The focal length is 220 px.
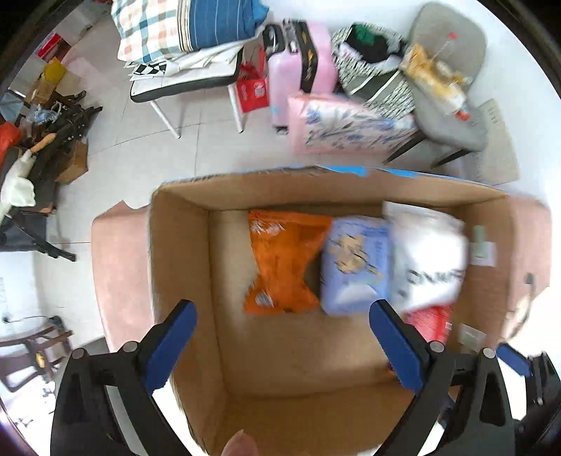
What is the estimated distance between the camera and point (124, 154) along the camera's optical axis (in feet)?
3.072

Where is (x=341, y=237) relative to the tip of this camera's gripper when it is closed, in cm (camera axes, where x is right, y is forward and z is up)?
(5.6, 6.9, 3.5)

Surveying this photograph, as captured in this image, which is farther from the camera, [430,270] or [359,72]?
[359,72]

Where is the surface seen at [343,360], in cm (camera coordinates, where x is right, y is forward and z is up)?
(7.5, 22.8, -15.1)

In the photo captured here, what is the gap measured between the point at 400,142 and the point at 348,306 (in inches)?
33.32

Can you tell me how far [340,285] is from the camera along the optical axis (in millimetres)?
203

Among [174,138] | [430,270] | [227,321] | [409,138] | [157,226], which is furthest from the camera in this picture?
[174,138]

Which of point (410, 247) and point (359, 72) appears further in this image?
point (359, 72)

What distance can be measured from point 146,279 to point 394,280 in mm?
289

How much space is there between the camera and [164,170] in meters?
0.942

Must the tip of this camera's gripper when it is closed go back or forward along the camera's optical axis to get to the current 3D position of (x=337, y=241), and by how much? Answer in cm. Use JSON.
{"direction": "forward", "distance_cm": 6.9}

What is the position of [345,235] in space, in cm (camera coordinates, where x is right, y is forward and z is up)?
(6.0, 19.9, 0.2)

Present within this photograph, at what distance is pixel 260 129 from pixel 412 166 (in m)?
0.792

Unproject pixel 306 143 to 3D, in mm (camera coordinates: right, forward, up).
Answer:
(96, 806, 378)

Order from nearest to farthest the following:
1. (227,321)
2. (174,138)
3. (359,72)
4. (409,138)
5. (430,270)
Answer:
(430,270), (227,321), (359,72), (409,138), (174,138)

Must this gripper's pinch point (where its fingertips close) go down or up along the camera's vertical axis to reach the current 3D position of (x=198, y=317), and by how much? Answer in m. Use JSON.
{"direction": "down", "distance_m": 0.040}

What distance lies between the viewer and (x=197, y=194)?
0.493 feet

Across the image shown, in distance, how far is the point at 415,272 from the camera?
17.2cm

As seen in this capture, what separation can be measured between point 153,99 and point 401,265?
0.892 metres

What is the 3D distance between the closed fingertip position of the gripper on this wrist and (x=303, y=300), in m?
0.069

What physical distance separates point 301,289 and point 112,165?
1.367m

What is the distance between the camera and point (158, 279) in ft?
0.418

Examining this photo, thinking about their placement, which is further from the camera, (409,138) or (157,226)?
(409,138)

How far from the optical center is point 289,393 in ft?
0.738

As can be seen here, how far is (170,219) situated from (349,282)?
170mm

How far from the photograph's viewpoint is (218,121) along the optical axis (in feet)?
3.106

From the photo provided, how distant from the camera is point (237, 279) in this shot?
22.3 centimetres
